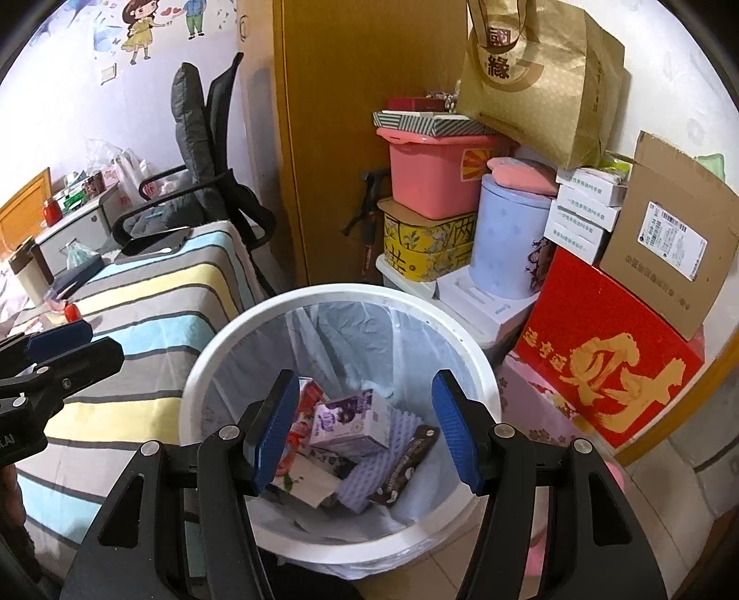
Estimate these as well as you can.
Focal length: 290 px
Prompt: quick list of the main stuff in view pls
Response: bin, bed, office chair, boxes, paper bag, gripper

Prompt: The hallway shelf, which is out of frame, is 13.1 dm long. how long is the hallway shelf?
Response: 13.1 dm

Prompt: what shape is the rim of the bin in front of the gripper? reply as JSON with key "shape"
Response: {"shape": "round"}

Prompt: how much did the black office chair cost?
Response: can't tell from a photo

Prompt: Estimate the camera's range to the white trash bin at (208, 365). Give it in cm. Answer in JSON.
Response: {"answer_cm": 20.7}

